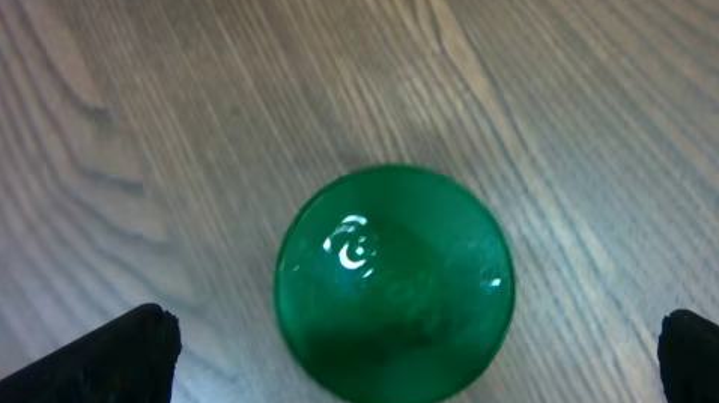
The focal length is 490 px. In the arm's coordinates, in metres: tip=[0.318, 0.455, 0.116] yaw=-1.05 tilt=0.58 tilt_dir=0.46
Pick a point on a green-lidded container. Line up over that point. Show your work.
Green-lidded container: pixel (396, 275)
Going straight down, the gripper lands at: (421, 304)
Error right in the picture ~ -0.007 m
Error up in the picture ~ 0.008 m
Picture right, in the arm's axes = (cos(yaw), sin(yaw)) = (cos(-1.05), sin(-1.05)) = (0.498, -0.867)
Picture up, in the arm's axes = (-sin(yaw), cos(yaw)) = (0.867, 0.498)
Move = error right * picture right + error up * picture up = -0.007 * (0.498, -0.867) + 0.008 * (0.867, 0.498) = (0.003, 0.010) m
Goal = tip + move = (0.318, 0.455) + (0.003, 0.010) = (0.321, 0.465) m
Distance to move = sqrt(0.003**2 + 0.010**2) = 0.010 m
Lined up before moving (within 0.02 m)? 0.010 < 0.02, so yes
